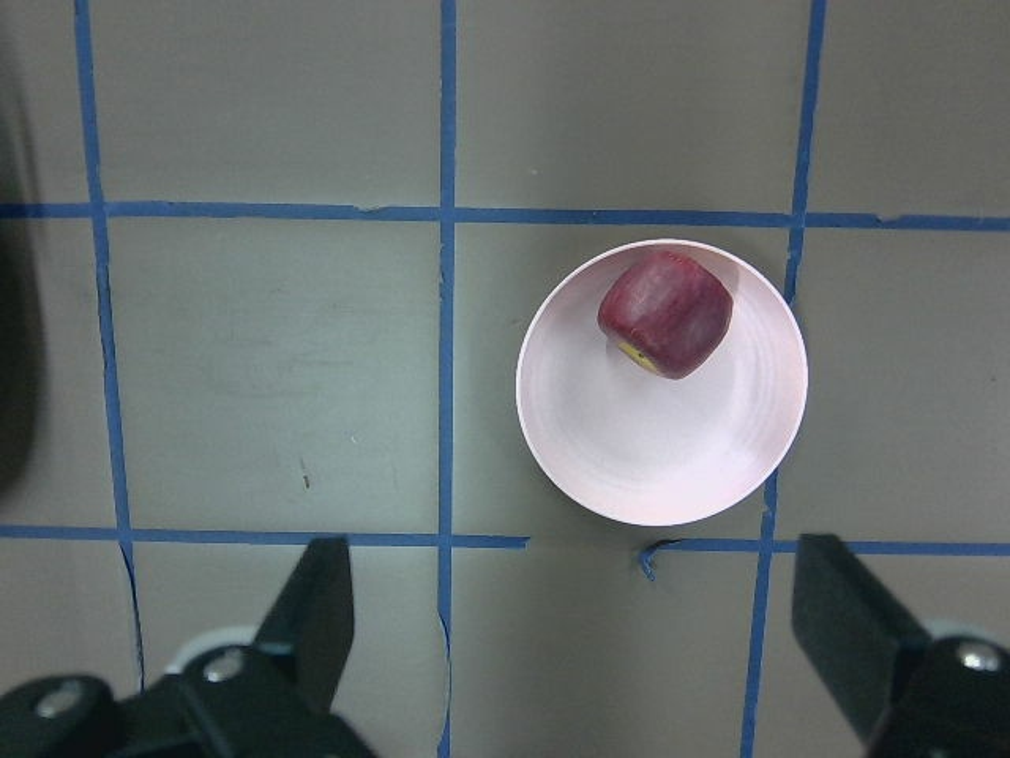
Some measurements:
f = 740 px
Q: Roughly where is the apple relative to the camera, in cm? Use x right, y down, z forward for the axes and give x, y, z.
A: (8.9, -4.0, 43.7)
